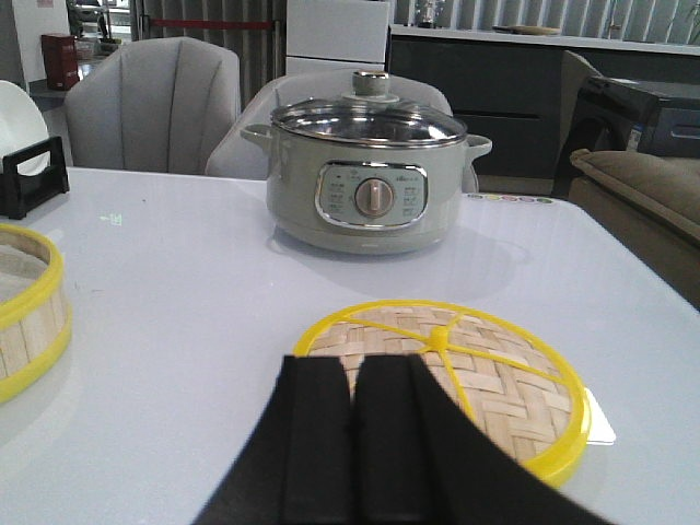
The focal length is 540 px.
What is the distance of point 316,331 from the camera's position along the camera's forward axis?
44.1 cm

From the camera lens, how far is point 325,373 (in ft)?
0.35

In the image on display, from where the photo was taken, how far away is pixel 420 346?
39.9cm

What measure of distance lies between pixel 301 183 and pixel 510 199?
42.6 cm

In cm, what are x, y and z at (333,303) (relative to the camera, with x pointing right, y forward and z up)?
(-1.3, 52.7, -5.3)

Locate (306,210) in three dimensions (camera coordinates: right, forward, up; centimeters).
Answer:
(-4.4, 59.4, 4.3)

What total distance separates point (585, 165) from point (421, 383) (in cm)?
167.0

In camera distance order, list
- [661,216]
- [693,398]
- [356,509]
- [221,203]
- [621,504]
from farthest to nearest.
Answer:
[661,216]
[221,203]
[693,398]
[621,504]
[356,509]

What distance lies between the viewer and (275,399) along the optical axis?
0.10 m

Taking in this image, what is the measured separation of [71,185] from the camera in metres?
0.80

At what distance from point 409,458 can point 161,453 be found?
0.30 metres

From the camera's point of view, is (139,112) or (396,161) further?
(139,112)

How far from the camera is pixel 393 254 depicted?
0.65 meters

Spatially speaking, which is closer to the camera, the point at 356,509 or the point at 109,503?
the point at 356,509

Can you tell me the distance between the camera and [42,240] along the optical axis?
0.47m

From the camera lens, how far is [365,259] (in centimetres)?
62.4

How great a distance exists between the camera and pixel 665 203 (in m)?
1.26

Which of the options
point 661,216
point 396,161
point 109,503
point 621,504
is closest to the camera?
point 109,503

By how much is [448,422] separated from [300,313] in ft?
1.38

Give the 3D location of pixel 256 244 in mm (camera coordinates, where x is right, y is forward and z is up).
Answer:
(-108, 645, 6)

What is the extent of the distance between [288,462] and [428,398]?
0.03m

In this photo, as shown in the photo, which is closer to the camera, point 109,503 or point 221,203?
point 109,503

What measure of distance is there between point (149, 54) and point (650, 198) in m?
1.34
